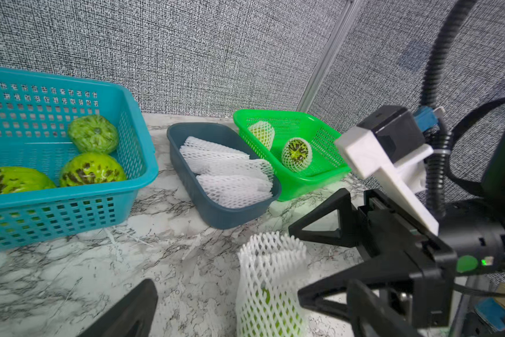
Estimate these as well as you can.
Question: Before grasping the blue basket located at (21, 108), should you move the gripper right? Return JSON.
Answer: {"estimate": false}

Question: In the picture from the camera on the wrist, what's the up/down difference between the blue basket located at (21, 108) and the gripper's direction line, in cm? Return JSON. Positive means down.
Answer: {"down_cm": -4.1}

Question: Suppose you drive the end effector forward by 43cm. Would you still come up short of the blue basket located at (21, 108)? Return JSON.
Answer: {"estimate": false}

